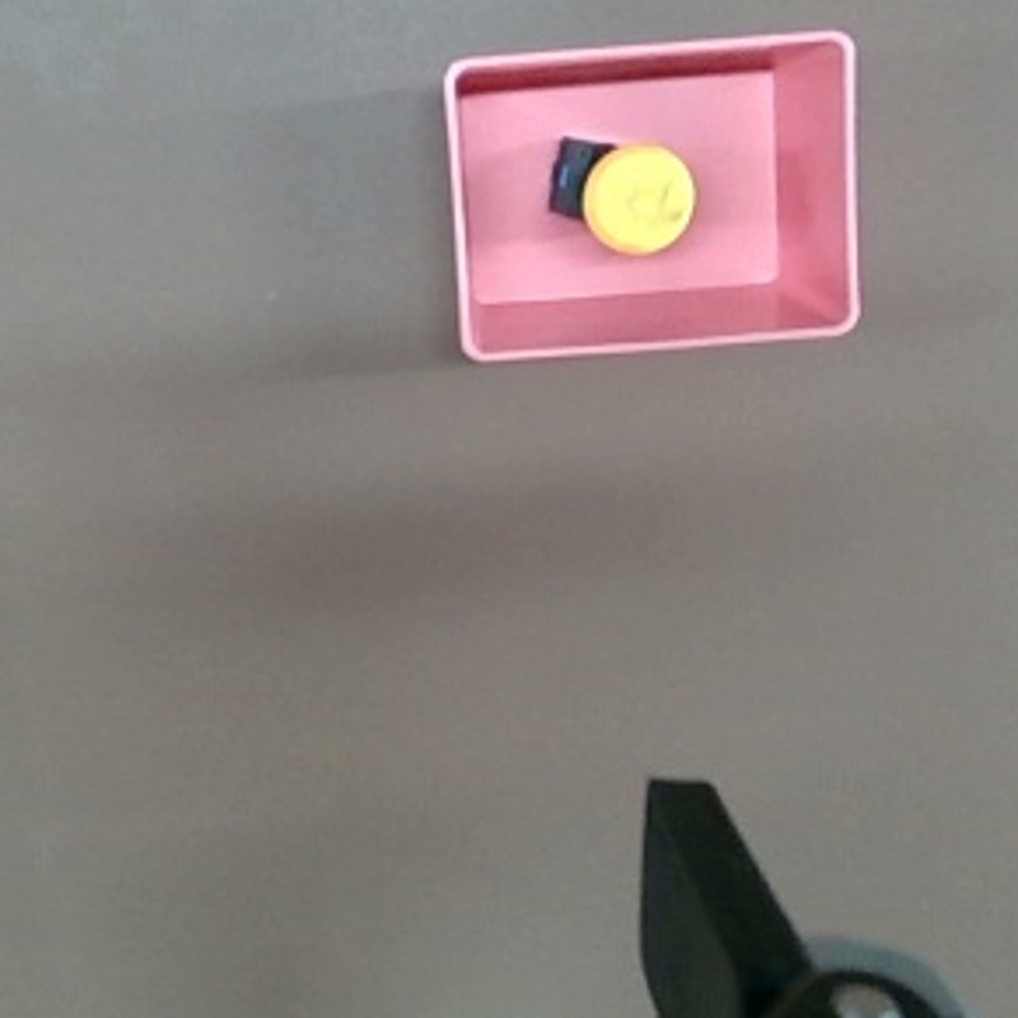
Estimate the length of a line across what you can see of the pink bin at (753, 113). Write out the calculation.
Actual span ≈ 15.3 cm
Edges: (457, 211), (854, 182)
Span in the image = √((854 − 457)² + (211 − 182)²) = 398 px
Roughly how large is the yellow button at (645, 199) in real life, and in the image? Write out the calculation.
Actual span ≈ 3.8 cm
Edges: (585, 199), (694, 199)
Span in the image = 694 − 585 = 109 px
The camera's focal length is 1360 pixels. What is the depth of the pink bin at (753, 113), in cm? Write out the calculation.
Distance = focal length × actual span ÷ span in the image = 1360 × 15.3 ÷ 398 = 52.3 cm
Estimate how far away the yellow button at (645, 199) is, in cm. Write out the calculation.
Distance = focal length × actual span ÷ span in the image = 1360 × 3.8 ÷ 109 = 47.4 cm
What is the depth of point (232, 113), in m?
0.549
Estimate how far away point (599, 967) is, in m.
0.611
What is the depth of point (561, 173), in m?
0.522
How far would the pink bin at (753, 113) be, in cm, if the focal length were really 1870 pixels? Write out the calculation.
Distance = focal length × actual span ÷ span in the image = 1870 × 15.3 ÷ 398 = 71.9 cm
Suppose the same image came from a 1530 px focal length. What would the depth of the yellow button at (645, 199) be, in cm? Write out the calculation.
Distance = focal length × actual span ÷ span in the image = 1530 × 3.8 ÷ 109 = 53.3 cm
